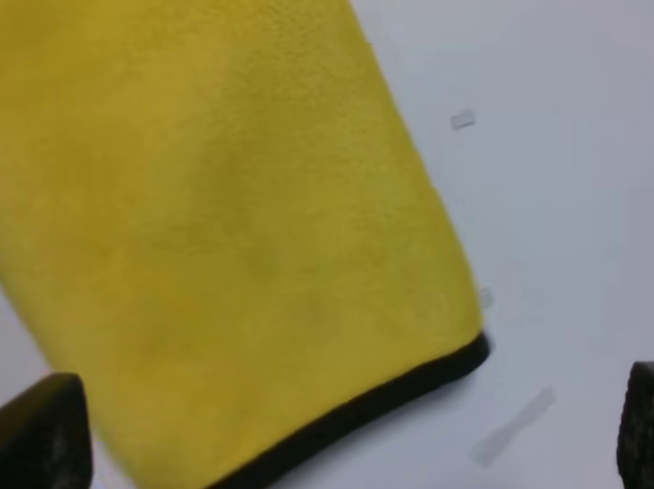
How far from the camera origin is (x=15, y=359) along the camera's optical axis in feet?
0.733

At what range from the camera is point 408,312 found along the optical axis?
9.51 inches

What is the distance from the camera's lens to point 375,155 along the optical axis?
23.9 centimetres

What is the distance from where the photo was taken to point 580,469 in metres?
0.276

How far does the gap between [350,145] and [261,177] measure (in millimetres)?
33

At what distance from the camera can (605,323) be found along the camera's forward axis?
276 millimetres

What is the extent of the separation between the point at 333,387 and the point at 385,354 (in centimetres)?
2.1

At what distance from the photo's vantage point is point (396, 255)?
24.1 centimetres

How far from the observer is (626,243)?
276mm

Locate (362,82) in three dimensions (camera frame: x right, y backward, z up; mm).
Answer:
(12, -239, 56)

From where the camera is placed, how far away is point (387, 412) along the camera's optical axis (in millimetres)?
243

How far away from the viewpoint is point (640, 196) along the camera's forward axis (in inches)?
10.90

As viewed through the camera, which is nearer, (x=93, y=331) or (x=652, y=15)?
(x=93, y=331)

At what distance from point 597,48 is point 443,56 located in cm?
6.5

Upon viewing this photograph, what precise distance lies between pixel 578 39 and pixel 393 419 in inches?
6.34

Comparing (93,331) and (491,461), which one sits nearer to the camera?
(93,331)

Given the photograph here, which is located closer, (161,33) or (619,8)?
(161,33)

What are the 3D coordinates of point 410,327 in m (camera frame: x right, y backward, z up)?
(0.029, -0.241, -0.029)

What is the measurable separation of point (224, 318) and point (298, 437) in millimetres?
47

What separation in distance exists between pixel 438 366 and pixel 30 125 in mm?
155

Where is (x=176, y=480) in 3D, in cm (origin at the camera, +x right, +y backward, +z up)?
(-4.9, -22.6, -7.7)
